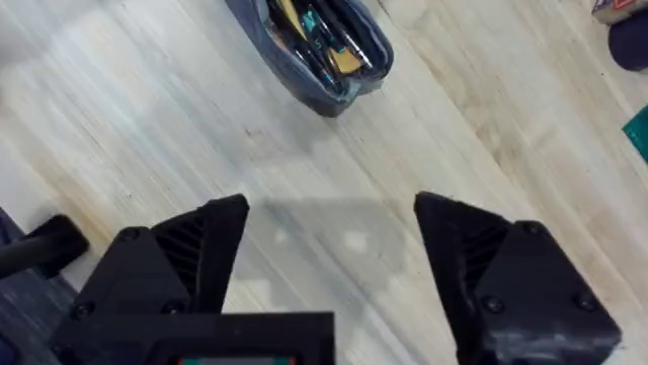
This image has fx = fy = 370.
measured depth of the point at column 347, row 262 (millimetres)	422
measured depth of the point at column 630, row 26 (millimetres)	445
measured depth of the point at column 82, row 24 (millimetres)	379
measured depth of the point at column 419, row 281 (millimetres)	435
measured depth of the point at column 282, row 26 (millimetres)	375
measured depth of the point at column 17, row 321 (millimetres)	1104
